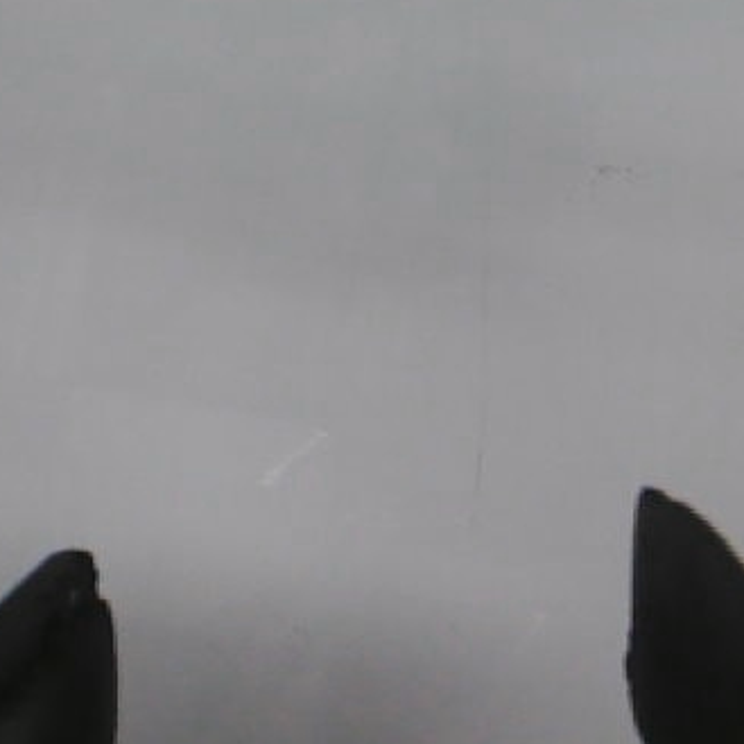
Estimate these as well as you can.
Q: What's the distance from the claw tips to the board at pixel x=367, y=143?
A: 19.4 centimetres.
